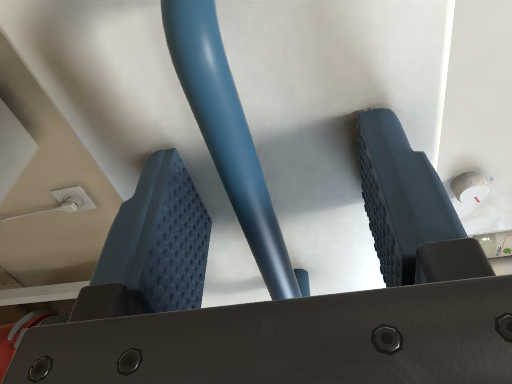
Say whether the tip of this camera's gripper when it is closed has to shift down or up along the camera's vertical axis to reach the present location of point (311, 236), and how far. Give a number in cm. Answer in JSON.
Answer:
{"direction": "down", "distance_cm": 2.4}

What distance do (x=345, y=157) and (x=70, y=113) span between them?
87mm

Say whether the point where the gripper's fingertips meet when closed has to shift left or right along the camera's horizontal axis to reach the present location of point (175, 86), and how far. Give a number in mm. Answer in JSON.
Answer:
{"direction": "left", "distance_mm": 29}

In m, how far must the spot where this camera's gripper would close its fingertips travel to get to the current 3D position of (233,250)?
0.047

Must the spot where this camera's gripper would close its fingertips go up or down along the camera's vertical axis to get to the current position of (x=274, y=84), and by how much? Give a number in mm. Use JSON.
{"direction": "up", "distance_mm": 24}

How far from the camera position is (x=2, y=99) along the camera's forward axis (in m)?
0.784

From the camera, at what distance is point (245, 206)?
0.092 m

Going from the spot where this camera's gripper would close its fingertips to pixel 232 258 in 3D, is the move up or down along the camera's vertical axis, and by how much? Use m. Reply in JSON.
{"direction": "down", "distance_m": 0.035}

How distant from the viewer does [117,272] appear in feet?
0.295

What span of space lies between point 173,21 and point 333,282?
143 millimetres

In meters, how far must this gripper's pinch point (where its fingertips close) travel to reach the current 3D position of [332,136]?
0.024

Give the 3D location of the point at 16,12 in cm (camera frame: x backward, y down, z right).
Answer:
(-9.5, -4.4, -5.9)

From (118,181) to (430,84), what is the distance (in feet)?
0.343

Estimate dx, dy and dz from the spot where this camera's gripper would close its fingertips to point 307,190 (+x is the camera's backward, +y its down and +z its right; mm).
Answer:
(-5, 6, 12)

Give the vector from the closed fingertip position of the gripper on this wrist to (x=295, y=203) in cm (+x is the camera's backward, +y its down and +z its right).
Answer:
(-1.0, 1.0, 0.8)

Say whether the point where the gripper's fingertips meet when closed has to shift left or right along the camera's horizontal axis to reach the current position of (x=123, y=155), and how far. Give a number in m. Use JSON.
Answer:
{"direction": "left", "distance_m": 0.050}

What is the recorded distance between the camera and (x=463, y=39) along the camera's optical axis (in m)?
0.342

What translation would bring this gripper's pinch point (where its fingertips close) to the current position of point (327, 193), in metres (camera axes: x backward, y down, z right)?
(-0.006, 0.007, 0.019)

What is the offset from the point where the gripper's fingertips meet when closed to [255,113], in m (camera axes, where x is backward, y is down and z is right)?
(0.017, -0.017, -0.007)

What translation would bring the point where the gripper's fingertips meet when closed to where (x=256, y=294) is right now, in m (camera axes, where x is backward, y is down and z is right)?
(-0.056, 0.056, -0.006)
